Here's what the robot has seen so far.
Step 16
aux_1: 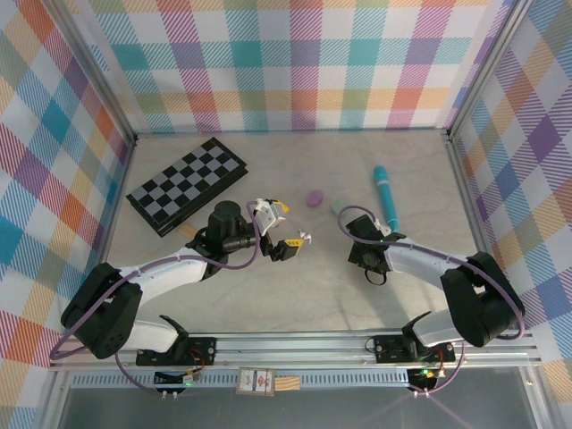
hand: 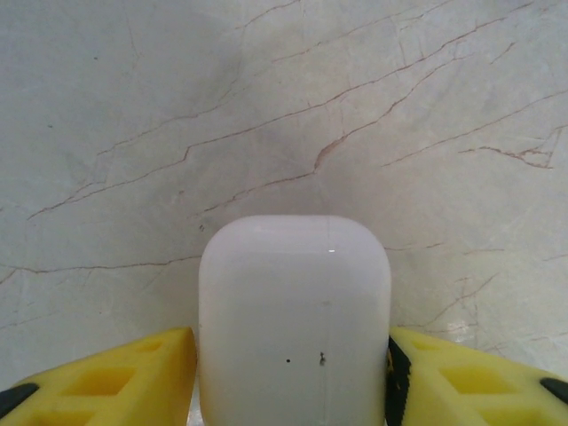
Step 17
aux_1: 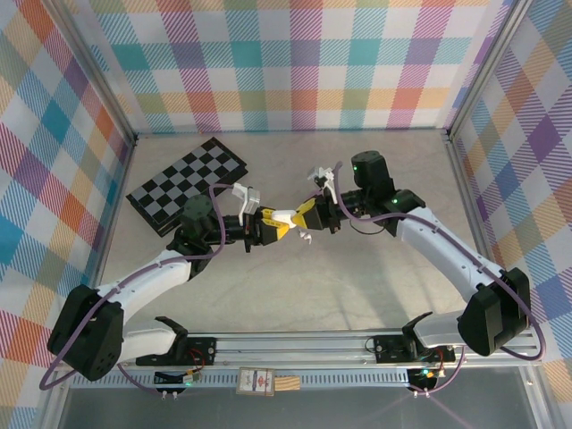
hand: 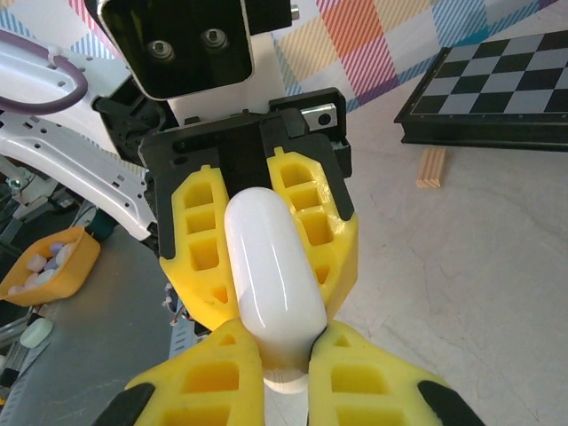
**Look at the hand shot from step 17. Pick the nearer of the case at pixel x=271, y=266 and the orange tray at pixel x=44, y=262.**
The case

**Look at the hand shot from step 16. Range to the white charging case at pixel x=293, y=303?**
About 7.6 cm

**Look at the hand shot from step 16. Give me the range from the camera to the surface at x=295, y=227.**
About 8.1 cm

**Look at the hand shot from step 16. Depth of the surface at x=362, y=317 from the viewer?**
About 7.6 cm

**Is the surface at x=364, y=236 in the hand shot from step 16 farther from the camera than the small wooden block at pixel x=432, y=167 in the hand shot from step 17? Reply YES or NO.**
NO

